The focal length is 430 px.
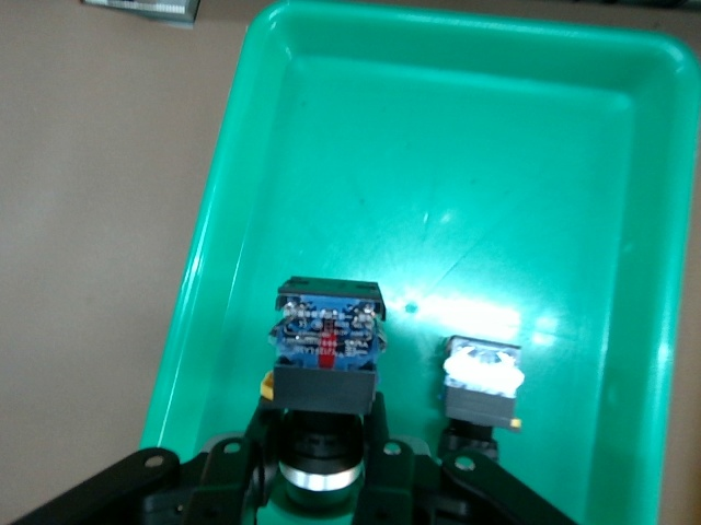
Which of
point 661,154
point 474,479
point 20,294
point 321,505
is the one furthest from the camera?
point 20,294

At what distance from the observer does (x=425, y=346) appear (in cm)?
23.5

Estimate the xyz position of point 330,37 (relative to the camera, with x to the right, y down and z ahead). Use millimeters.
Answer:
(-14, -136, 252)

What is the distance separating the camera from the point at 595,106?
0.245 meters

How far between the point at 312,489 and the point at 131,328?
18.0cm

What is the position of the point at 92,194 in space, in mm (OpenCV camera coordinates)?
(-169, -46, 273)

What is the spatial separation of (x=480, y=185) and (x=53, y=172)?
10.84 inches

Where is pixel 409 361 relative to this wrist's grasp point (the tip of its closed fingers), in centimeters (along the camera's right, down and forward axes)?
(4.2, -0.6, 7.1)

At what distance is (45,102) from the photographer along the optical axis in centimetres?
28.7

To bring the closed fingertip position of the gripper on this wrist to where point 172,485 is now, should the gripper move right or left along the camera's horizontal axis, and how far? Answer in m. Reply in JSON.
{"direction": "left", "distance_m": 0.035}

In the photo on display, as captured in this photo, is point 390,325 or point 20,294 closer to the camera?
point 390,325

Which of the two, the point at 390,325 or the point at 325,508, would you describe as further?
the point at 390,325

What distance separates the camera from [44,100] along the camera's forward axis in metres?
0.288

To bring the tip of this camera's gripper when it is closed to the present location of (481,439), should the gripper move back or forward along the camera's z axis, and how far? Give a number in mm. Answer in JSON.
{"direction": "forward", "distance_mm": 37}

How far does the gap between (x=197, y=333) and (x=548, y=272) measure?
198 millimetres

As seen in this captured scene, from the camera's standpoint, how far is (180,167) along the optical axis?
0.269 meters

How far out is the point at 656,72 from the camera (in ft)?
0.739

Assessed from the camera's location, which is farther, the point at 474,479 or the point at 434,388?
the point at 434,388

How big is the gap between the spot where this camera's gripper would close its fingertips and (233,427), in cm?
10.1

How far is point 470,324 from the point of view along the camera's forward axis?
23.4 centimetres

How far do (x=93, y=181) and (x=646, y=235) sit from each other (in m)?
0.330

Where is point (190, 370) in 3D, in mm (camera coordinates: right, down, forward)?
(-91, 59, 234)

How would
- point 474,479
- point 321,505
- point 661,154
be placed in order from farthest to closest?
point 661,154, point 321,505, point 474,479

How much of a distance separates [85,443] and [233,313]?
0.117 metres

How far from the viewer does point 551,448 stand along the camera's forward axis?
8.67 inches

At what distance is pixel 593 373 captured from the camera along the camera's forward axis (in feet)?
0.733

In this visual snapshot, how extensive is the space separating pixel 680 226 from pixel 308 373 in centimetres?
20.0
